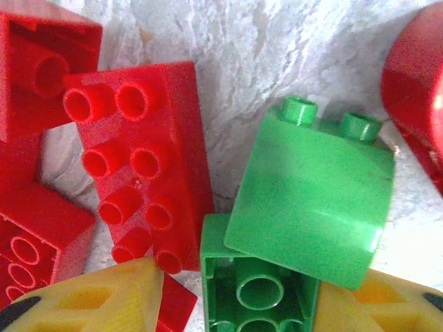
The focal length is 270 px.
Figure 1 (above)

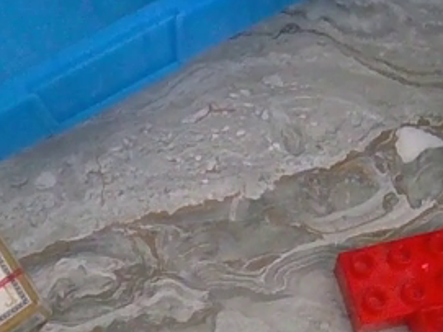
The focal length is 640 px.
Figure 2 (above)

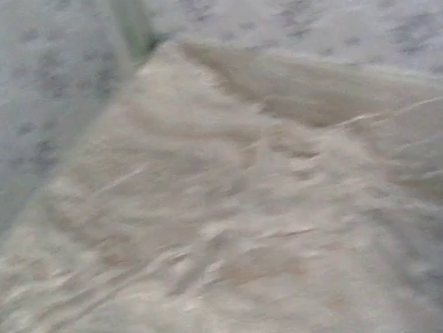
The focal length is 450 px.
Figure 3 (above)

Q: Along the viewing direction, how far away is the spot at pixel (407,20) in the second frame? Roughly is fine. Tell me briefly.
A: Somewhere near 35 centimeters.
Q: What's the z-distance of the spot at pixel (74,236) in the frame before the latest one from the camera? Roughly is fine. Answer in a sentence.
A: I'd say 30 centimeters.
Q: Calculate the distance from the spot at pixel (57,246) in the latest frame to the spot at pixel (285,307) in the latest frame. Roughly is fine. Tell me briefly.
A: Approximately 19 centimeters.
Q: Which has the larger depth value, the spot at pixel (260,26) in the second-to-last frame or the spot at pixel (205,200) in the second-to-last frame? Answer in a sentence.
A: The spot at pixel (260,26) in the second-to-last frame is further away.
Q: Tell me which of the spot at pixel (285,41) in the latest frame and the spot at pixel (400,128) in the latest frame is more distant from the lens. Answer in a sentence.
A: The spot at pixel (285,41) in the latest frame is the more distant one.
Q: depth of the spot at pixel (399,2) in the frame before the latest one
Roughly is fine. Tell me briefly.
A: 36 centimeters.
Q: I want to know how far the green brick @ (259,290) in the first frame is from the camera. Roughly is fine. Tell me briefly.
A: Somewhere near 8 centimeters.
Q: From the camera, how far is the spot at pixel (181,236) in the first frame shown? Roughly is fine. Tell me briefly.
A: 8 centimeters or so.
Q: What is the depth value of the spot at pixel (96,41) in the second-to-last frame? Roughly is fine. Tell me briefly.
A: Somewhere near 28 centimeters.
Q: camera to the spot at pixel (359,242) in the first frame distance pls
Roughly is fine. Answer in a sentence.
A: It's roughly 6 centimeters from the lens.
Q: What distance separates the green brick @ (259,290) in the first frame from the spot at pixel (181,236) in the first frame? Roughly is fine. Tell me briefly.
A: Straight line: 3 centimeters.
